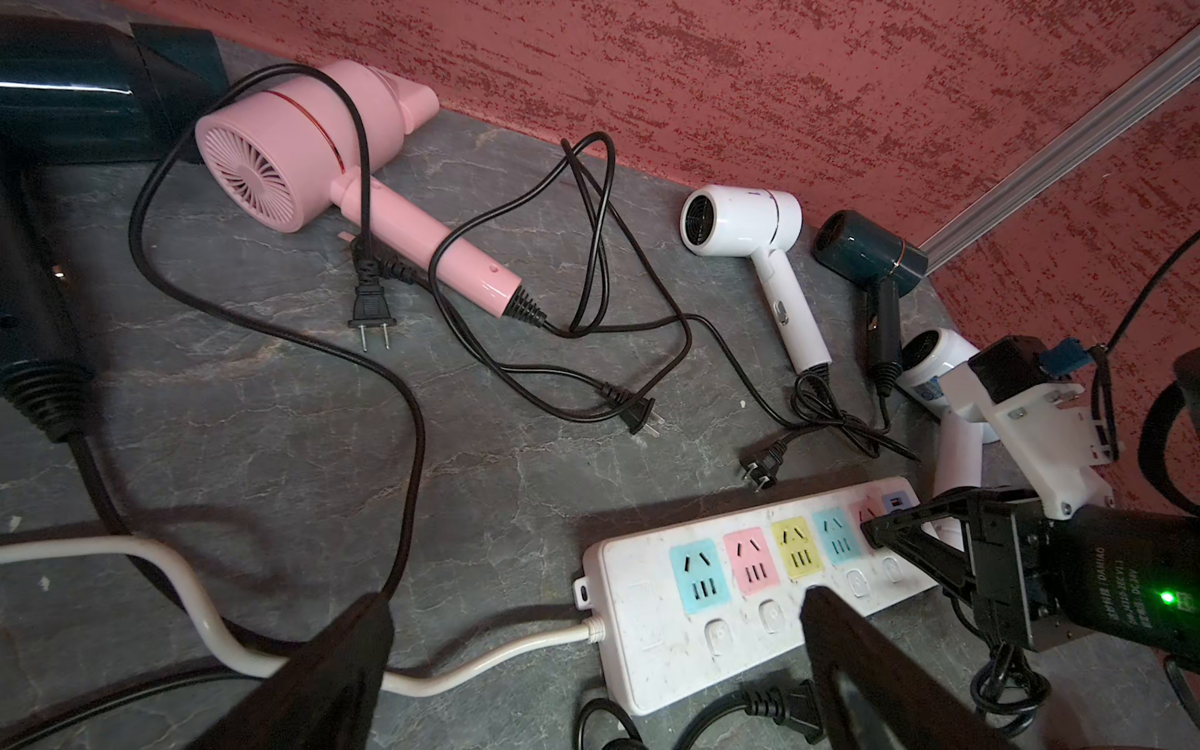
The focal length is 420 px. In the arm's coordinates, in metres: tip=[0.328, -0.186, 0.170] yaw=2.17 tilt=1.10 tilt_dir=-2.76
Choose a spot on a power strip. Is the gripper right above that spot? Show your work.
Power strip: pixel (694, 592)
Going straight down, the gripper lands at: (478, 647)
Gap right in the image ≈ 0.113 m
Gap up in the image ≈ 0.026 m
Image right, in the arm's axes = (cos(yaw), sin(yaw)) = (cos(2.17), sin(2.17)) = (-0.564, 0.826)
Image up, in the arm's axes = (-sin(yaw), cos(yaw)) = (-0.826, -0.564)
Move = gap right · image right + gap up · image up = 0.113 · (-0.564, 0.826) + 0.026 · (-0.826, -0.564) = (-0.085, 0.079) m
Goal = tip + move = (0.328, -0.186) + (-0.085, 0.079) = (0.243, -0.107) m
Distance to move = √((-0.085)² + 0.079²) = 0.116 m
Lined up (within 0.02 m)? 0.116 ≥ 0.02, so no
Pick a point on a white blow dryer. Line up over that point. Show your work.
White blow dryer: pixel (735, 222)
Going straight down, the gripper lands at: (478, 647)
Gap right in the image ≈ 0.190 m
Gap up in the image ≈ 0.335 m
Image right, in the arm's axes = (cos(yaw), sin(yaw)) = (cos(2.17), sin(2.17)) = (-0.564, 0.826)
Image up, in the arm's axes = (-sin(yaw), cos(yaw)) = (-0.826, -0.564)
Move = gap right · image right + gap up · image up = 0.190 · (-0.564, 0.826) + 0.335 · (-0.826, -0.564) = (-0.384, -0.032) m
Goal = tip + move = (0.328, -0.186) + (-0.384, -0.032) = (-0.056, -0.218) m
Distance to move = √((-0.384)² + (-0.032)²) = 0.385 m
Lined up to begin with (within 0.02 m)? 0.385 ≥ 0.02, so no
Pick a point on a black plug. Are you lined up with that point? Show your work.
Black plug: pixel (639, 415)
Going straight down, the gripper lands at: (478, 647)
Gap right in the image ≈ 0.093 m
Gap up in the image ≈ 0.136 m
Image right, in the arm's axes = (cos(yaw), sin(yaw)) = (cos(2.17), sin(2.17)) = (-0.564, 0.826)
Image up, in the arm's axes = (-sin(yaw), cos(yaw)) = (-0.826, -0.564)
Move = gap right · image right + gap up · image up = 0.093 · (-0.564, 0.826) + 0.136 · (-0.826, -0.564) = (-0.165, 0.000) m
Goal = tip + move = (0.328, -0.186) + (-0.165, 0.000) = (0.163, -0.186) m
Distance to move = √((-0.165)² + 0.000²) = 0.165 m
Lined up (within 0.02 m)? 0.165 ≥ 0.02, so no
